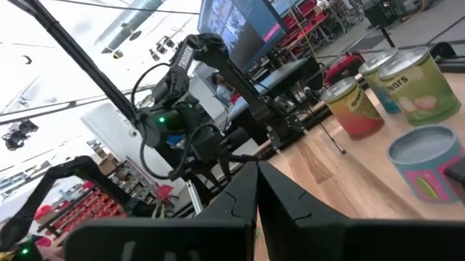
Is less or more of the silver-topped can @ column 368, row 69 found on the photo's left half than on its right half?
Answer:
less
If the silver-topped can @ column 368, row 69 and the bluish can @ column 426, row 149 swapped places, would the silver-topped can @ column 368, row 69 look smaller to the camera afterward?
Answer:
no
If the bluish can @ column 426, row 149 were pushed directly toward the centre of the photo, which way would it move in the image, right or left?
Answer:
left
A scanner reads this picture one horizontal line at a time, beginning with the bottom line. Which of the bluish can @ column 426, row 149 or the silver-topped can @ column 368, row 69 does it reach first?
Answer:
the bluish can
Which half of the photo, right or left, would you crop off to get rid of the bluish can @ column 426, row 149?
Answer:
right
